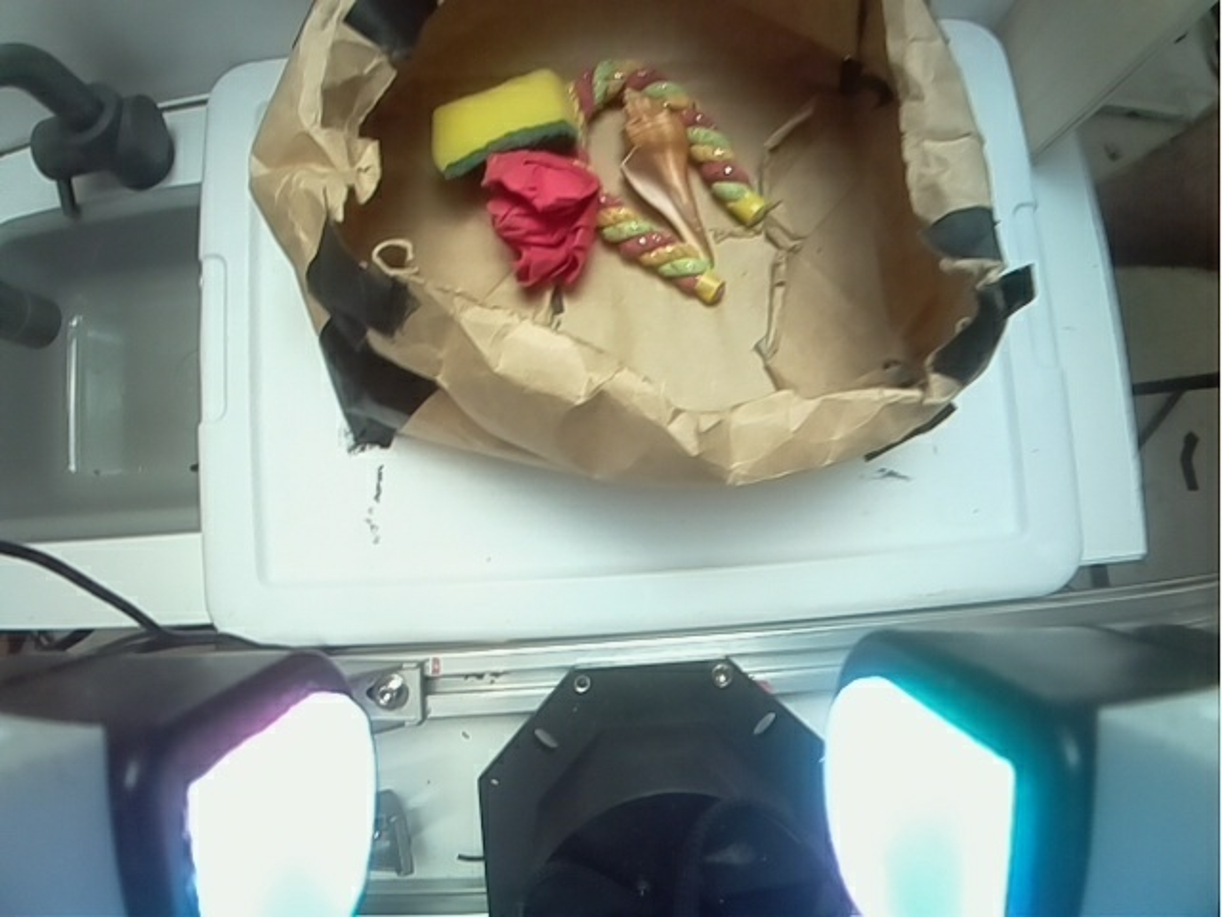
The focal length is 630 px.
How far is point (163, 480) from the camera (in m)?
0.294
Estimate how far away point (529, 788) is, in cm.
26.0
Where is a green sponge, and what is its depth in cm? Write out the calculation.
Location: (503, 121)
Edge pixels: (432, 145), (573, 97)
Size in pixels = √((573 - 432)² + (145 - 97)²) = 149 px
Physical size ≈ 6.5 cm
Distance from the camera = focal length × physical size / size in pixels = 630 × 6.5 / 149 = 27.5 cm
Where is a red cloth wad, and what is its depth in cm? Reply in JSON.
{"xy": [543, 211], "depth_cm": 25.0}
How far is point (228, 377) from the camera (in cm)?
29.4
